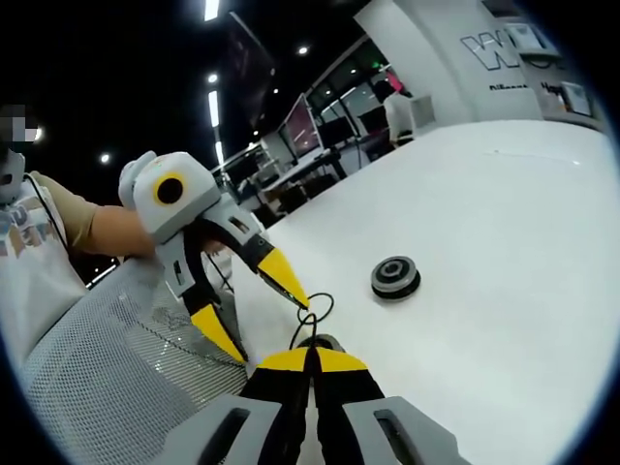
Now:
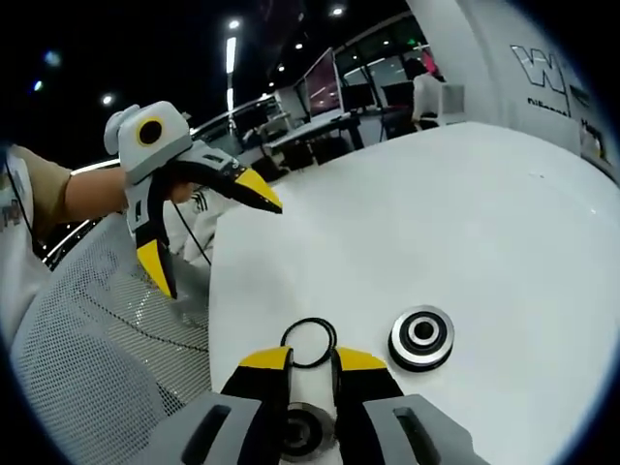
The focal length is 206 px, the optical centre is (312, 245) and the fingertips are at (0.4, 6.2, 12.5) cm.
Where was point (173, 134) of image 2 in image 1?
[196, 190]
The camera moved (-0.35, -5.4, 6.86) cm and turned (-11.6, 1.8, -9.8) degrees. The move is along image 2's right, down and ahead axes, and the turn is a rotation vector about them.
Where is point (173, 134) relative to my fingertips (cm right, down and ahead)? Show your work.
In image 1: (196, 190)
Lens distortion: too large to triangulate
Estimated depth ≈ 13.7 cm
Right of the camera ≈ -12.8 cm
Down from the camera ≈ -10.4 cm
Offset = (right, down, depth) - fingertips = (-12.8, -10.4, 13.7) - (0.4, 6.2, 12.5) = (-13.2, -16.6, 1.2) cm
Between the fingers? no
